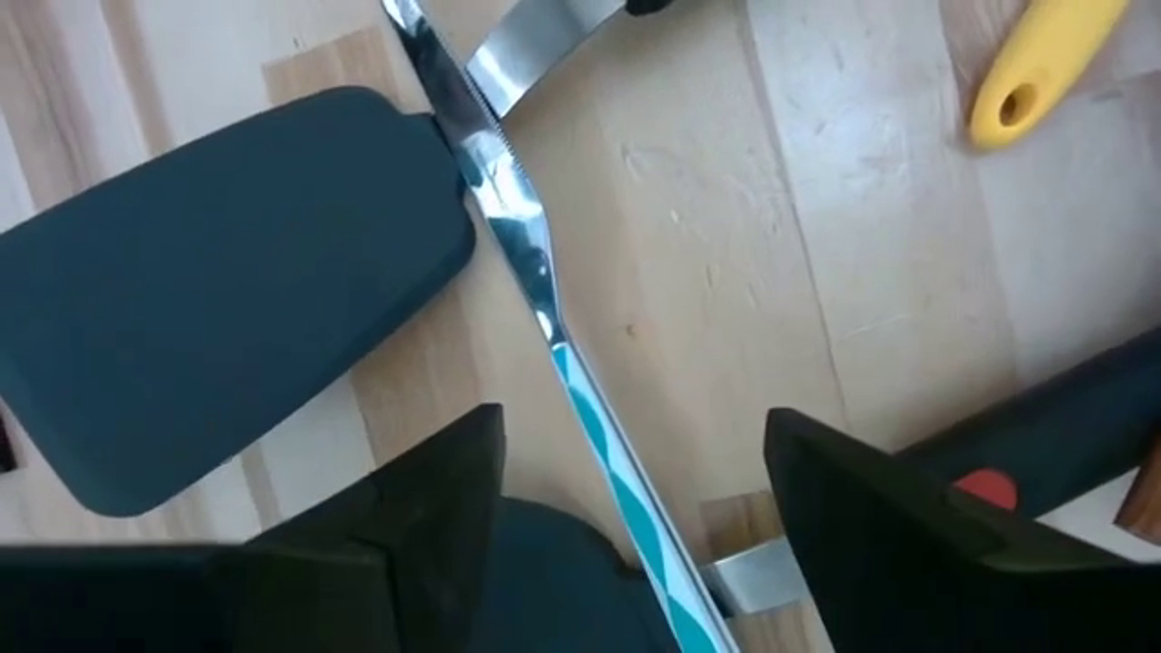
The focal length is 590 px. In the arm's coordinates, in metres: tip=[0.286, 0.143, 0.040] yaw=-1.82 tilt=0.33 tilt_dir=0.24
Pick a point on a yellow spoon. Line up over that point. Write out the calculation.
Yellow spoon: pixel (1062, 29)
Going straight down, the gripper lands at: (651, 383)
Error right in the picture ≈ 0.090 m
Error up in the picture ≈ 0.085 m
Picture right, in the arm's axes = (cos(yaw), sin(yaw)) = (cos(-1.82), sin(-1.82)) = (-0.247, -0.969)
Picture up, in the arm's axes = (-sin(yaw), cos(yaw)) = (0.969, -0.247)
Move = error right · picture right + error up · picture up = 0.090 · (-0.247, -0.969) + 0.085 · (0.969, -0.247) = (0.060, -0.108) m
Target = tip + move = (0.286, 0.143) + (0.060, -0.108) = (0.346, 0.035) m
Distance to move = √(0.060² + (-0.108)²) = 0.124 m
Lined up already (within 0.02 m)? 0.124 ≥ 0.02, so no
